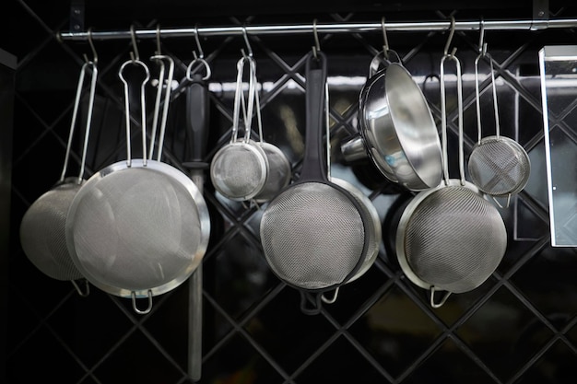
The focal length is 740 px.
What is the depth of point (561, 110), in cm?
105.9
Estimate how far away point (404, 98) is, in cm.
102.7
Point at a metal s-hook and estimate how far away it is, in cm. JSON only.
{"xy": [198, 60], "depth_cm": 108.9}
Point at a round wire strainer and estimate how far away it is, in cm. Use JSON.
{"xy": [450, 226], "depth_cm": 100.6}
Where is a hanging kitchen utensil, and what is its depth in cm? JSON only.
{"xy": [196, 175], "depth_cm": 107.2}
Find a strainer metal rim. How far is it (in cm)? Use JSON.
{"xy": [201, 220], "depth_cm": 102.3}
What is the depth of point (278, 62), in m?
1.12
